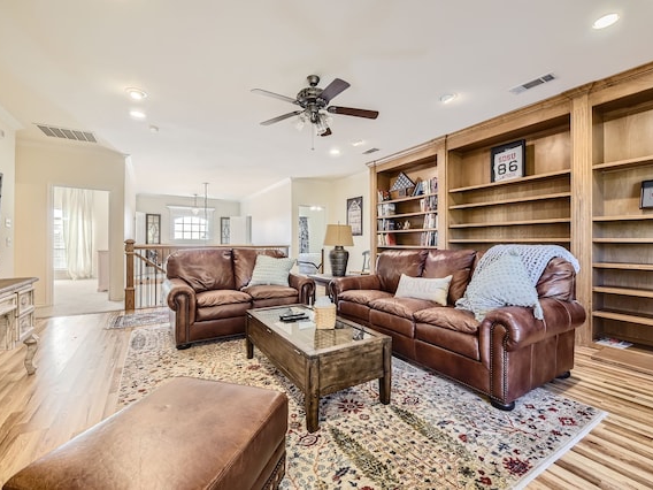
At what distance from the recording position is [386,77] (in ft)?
9.44

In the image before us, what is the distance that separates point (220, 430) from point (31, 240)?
563 centimetres

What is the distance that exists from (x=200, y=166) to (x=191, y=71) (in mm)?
3651

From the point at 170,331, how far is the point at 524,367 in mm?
3401

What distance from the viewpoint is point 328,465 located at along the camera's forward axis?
1.47 m

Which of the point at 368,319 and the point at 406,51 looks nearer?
the point at 406,51

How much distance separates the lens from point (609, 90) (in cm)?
297

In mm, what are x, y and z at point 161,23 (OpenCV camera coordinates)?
(-1134, -1524, 2156)

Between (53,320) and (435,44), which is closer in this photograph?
(435,44)

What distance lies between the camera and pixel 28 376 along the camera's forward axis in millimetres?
2436

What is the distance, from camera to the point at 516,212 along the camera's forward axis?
4.12m

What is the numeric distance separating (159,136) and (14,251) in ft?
9.28

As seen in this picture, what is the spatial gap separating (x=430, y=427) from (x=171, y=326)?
2714 mm

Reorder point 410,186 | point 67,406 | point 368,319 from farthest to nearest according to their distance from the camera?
point 410,186, point 368,319, point 67,406

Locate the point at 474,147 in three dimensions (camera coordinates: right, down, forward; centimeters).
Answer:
(213, -140, 452)

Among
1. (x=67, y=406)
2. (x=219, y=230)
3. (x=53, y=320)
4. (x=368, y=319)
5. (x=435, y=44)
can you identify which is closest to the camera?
(x=67, y=406)

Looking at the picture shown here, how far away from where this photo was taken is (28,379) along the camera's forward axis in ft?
7.87

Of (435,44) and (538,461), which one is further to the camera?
(435,44)

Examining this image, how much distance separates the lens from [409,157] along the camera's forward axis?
5192 mm

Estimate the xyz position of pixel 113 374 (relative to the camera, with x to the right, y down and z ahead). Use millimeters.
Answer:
(-1695, 1028, 2491)

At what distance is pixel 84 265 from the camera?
8.26 metres

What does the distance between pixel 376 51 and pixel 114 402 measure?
316cm

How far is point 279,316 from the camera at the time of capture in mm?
2595
